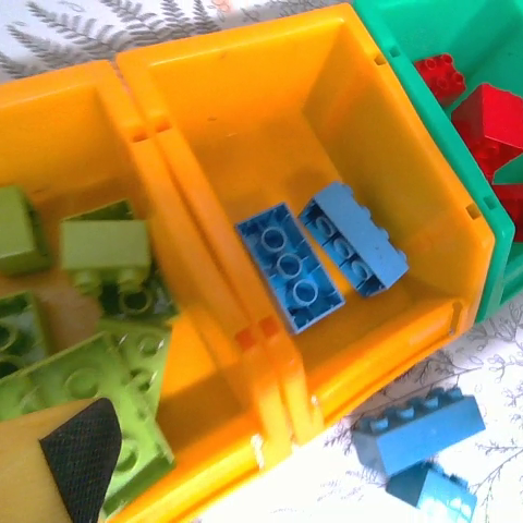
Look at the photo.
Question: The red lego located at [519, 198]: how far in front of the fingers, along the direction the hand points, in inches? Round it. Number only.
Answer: 7

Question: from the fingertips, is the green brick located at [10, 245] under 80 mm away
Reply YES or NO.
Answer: NO

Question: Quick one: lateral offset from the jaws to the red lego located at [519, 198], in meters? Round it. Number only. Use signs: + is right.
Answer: 0.12

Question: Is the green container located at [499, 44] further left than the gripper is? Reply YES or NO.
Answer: NO

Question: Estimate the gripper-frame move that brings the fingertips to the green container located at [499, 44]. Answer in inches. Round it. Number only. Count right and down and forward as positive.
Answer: (5, -3, 10)

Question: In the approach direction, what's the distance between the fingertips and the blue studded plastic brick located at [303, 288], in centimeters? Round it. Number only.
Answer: 13

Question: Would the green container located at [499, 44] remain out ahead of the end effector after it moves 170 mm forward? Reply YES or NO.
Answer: YES

